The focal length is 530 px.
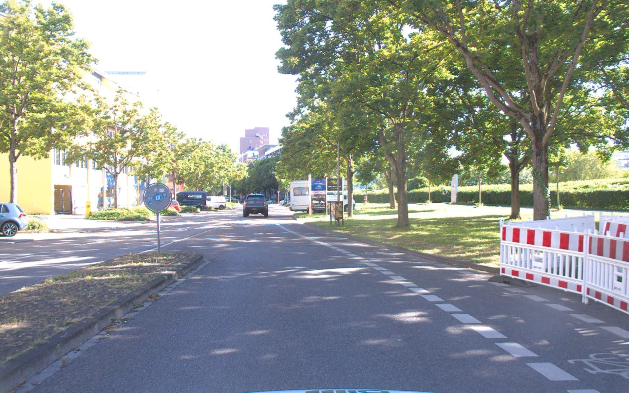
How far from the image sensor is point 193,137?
60075 mm

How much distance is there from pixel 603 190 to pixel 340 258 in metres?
32.0

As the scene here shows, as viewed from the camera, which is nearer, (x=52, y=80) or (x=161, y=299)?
(x=161, y=299)

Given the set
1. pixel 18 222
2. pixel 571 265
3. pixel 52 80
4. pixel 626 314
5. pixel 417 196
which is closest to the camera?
pixel 626 314

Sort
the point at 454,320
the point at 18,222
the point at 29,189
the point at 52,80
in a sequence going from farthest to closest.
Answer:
the point at 29,189 → the point at 52,80 → the point at 18,222 → the point at 454,320

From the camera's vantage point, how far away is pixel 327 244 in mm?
17674

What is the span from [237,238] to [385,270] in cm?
1007

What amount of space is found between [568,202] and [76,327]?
140ft

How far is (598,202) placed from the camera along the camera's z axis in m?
39.0

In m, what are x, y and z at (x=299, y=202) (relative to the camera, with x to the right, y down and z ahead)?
(-1.78, 0.80, 46.42)

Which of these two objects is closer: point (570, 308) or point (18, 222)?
point (570, 308)

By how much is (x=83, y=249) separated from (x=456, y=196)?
47393 millimetres

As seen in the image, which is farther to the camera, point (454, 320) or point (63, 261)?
point (63, 261)

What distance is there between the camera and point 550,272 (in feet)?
33.8

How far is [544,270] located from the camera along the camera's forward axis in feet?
35.1

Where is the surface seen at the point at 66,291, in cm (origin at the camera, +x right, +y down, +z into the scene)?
(-362, 134, 757)

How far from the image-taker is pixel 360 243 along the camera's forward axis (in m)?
18.6

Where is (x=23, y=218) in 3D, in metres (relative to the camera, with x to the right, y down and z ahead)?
(-13.39, 1.10, 23.90)

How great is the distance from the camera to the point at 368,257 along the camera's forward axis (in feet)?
46.1

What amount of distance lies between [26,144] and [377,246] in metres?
19.0

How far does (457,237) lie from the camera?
18.6 metres

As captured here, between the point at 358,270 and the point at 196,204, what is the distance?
180 feet

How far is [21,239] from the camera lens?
23.2 meters
